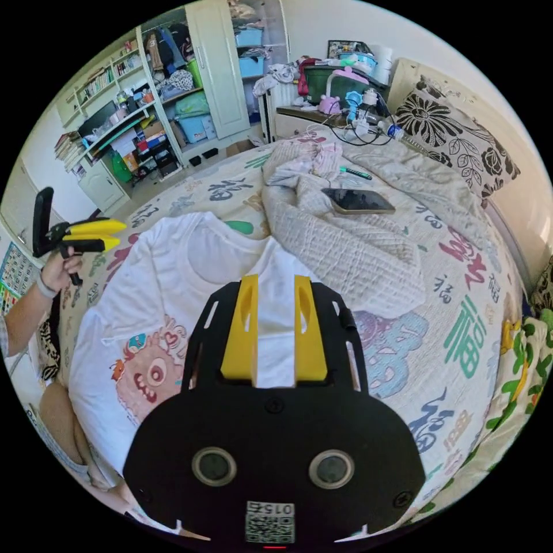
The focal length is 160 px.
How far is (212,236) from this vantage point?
10.26 inches

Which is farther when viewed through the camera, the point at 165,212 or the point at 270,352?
the point at 165,212

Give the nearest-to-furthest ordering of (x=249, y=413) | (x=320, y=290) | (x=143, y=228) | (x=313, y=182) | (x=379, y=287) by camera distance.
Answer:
(x=249, y=413)
(x=320, y=290)
(x=379, y=287)
(x=313, y=182)
(x=143, y=228)

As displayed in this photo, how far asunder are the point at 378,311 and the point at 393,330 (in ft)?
0.18

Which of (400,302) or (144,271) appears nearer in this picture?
(400,302)

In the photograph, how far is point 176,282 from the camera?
23.9cm

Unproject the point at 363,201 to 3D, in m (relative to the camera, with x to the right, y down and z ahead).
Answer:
(0.170, -0.156, 0.273)

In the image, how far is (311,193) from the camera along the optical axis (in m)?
0.25

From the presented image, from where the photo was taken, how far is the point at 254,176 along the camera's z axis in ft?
1.19

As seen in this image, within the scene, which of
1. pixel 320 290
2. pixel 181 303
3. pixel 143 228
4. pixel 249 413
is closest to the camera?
pixel 249 413

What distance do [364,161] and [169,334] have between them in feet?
2.00

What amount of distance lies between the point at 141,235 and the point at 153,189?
1.59 meters

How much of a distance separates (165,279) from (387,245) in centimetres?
35.2

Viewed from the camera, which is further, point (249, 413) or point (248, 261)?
point (248, 261)

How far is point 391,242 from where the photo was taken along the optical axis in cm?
18.7

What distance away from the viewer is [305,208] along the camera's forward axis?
24.3 centimetres

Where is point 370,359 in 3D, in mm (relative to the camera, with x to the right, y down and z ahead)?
(122, 105, 178)

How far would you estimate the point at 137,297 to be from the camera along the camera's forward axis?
232 mm

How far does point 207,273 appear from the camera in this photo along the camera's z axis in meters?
0.24

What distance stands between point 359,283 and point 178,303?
0.845 feet

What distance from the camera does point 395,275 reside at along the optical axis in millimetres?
164

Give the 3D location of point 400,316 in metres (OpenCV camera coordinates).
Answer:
(0.185, 0.055, 0.198)

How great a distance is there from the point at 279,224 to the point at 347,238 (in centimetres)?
9.9
